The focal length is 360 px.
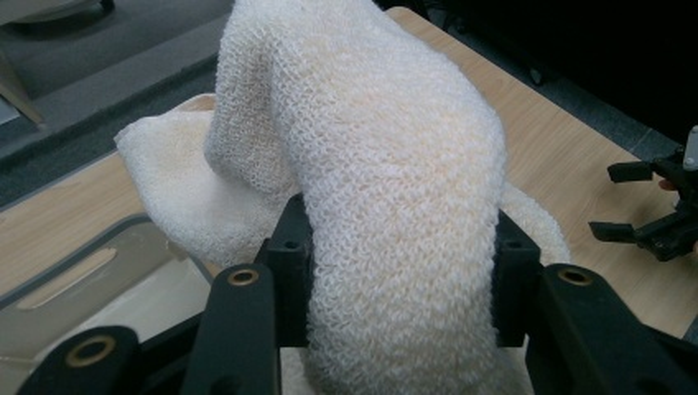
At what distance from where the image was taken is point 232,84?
3.76 inches

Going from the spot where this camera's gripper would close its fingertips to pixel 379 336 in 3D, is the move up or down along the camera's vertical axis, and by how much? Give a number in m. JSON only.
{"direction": "down", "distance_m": 0.021}

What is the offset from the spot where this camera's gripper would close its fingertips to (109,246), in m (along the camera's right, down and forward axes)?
(-0.229, 0.037, 0.211)

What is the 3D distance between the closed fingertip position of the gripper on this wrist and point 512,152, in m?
0.426

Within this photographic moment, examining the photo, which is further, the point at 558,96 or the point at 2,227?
the point at 558,96

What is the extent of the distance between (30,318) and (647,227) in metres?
0.582

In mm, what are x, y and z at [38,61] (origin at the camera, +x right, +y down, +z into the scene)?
(-1228, -539, 1403)

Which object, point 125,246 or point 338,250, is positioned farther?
point 125,246

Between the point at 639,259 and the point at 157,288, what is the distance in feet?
1.765

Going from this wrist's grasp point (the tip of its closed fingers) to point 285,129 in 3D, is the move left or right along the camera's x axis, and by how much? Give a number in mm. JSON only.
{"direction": "left", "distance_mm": 25}

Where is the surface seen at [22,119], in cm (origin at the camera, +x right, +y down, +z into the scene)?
(-112.8, -27.1, 122.4)

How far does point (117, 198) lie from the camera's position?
43.6cm

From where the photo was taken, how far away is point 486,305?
77mm

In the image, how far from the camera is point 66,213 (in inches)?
16.73

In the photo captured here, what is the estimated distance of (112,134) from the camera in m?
1.249

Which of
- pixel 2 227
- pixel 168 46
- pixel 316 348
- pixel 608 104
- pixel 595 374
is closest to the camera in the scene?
pixel 595 374

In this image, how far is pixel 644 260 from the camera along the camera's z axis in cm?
40.6

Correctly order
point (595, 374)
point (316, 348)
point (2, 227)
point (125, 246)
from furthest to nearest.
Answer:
point (2, 227)
point (125, 246)
point (316, 348)
point (595, 374)

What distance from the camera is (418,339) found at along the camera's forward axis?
74mm

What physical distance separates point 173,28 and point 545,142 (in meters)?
1.596

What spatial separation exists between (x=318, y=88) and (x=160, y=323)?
1.197ft

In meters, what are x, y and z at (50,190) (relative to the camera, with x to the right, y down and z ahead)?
(-0.371, -0.010, 0.439)

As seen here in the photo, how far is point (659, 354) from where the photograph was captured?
53 millimetres

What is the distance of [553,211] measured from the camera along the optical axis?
1.426ft

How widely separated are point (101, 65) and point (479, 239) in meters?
1.751

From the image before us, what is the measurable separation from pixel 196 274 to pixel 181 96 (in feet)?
3.842
